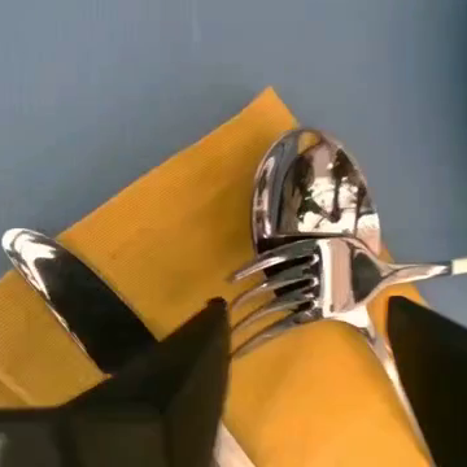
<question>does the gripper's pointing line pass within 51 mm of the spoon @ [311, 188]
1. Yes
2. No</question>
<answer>1.</answer>
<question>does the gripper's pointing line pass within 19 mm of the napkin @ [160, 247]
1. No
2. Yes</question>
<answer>1.</answer>
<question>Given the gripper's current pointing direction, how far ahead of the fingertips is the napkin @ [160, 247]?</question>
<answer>11 mm</answer>
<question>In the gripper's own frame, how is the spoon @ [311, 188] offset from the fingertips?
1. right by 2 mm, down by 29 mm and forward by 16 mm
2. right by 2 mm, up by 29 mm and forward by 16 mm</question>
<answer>2.</answer>
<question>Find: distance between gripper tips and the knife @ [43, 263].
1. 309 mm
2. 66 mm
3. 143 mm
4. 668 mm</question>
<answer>2.</answer>
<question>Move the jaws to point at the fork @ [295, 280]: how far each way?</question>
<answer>left by 2 mm and up by 4 mm</answer>
